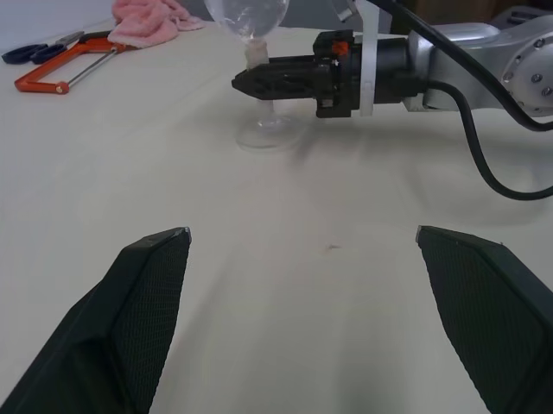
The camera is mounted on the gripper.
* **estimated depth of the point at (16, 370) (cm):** 15.2
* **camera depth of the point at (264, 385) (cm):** 14.5
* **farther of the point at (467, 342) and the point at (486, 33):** point at (486, 33)
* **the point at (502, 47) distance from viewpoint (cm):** 21.2
